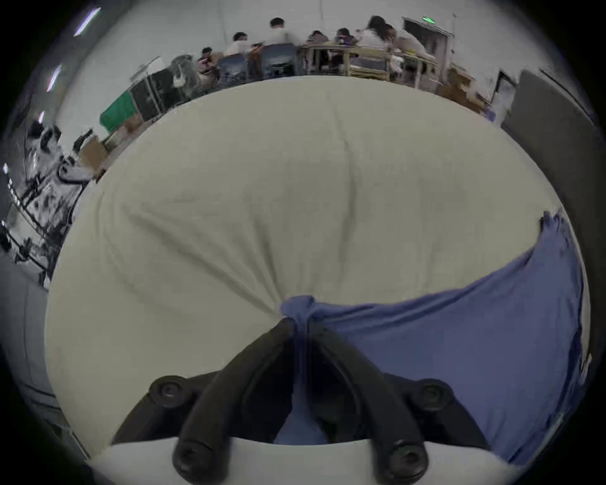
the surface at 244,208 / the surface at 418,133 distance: 13.1 inches
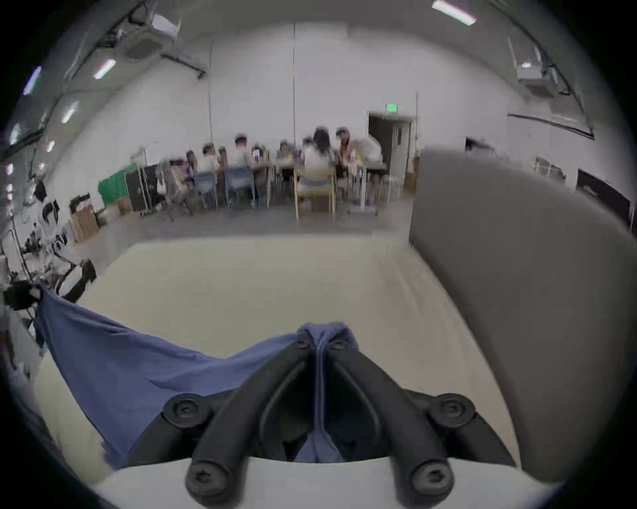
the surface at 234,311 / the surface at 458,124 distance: 301.4 inches
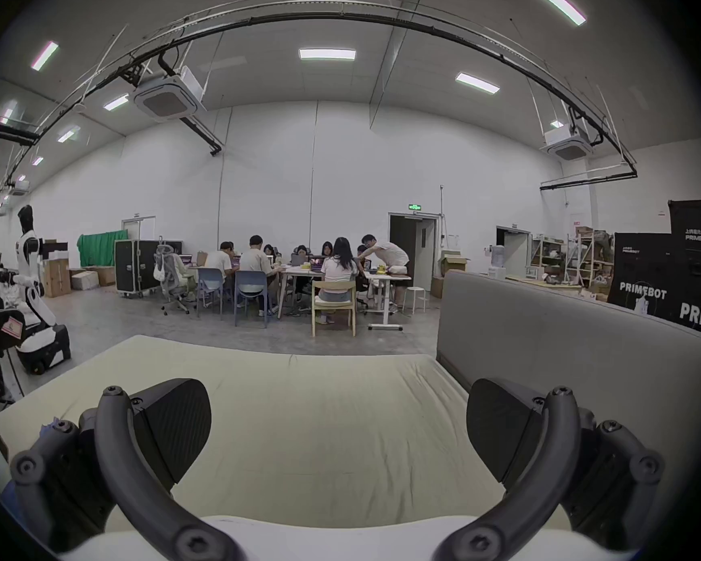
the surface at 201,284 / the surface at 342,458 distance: 137.6 inches
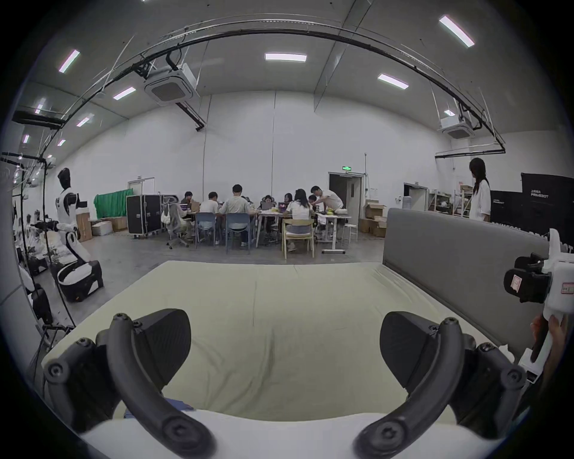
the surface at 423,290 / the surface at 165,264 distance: 79.9 inches
